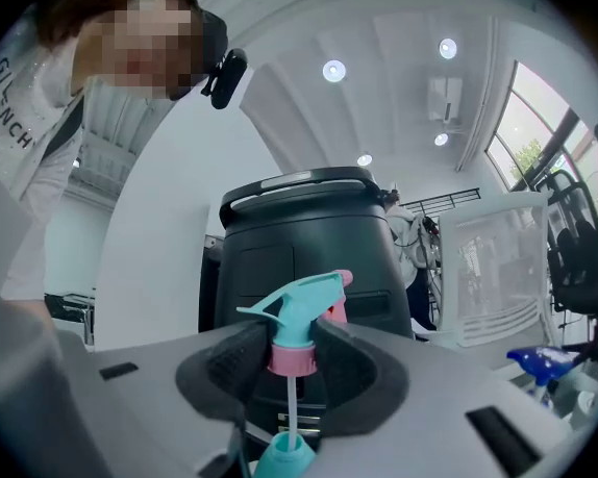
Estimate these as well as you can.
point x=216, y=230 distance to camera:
0.803 meters
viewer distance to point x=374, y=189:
0.375 meters
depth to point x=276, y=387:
0.264 meters
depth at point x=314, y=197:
0.411 meters
